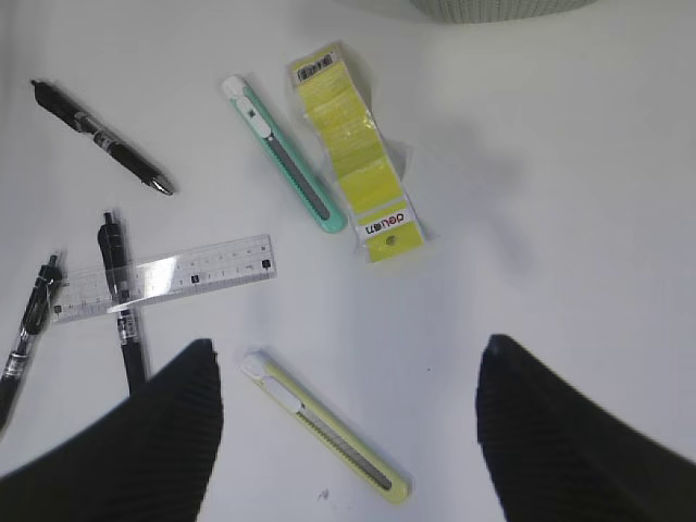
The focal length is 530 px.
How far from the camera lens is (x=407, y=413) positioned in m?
0.328

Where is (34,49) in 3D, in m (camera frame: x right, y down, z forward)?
(-0.242, -0.147, 0.413)

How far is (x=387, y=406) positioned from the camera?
33.1 cm

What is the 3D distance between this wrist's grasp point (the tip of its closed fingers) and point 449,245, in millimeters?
221

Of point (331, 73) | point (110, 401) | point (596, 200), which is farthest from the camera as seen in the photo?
point (110, 401)

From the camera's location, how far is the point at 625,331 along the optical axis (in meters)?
0.305

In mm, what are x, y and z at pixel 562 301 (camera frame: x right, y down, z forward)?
(125, 36, 314)

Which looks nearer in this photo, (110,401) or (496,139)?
(496,139)

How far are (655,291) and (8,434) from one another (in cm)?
44.4

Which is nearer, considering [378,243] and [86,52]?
[378,243]

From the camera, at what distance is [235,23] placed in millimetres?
376

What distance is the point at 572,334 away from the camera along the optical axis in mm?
311

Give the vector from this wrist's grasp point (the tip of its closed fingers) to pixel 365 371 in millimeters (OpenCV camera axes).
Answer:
(11, 57, 215)

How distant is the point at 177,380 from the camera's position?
0.096m

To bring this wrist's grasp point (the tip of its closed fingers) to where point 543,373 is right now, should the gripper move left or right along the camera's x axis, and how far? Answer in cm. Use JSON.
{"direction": "right", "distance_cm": 3.6}

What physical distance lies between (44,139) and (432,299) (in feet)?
1.020

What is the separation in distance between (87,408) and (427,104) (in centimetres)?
31.3

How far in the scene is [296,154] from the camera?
0.353 meters

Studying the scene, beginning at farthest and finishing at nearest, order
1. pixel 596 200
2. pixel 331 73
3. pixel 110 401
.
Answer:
pixel 110 401 > pixel 331 73 > pixel 596 200

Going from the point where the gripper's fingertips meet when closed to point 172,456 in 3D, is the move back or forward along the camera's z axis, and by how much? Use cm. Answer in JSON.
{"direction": "back", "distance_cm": 3.0}

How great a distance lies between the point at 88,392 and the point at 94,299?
0.066 meters

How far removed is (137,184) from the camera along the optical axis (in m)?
0.383

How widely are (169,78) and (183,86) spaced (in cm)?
1.3

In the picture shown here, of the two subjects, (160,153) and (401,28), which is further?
(160,153)

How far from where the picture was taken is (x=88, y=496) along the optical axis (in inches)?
2.56

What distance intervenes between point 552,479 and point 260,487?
0.997 feet

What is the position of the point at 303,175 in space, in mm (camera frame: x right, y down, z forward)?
(-30, -43, 348)
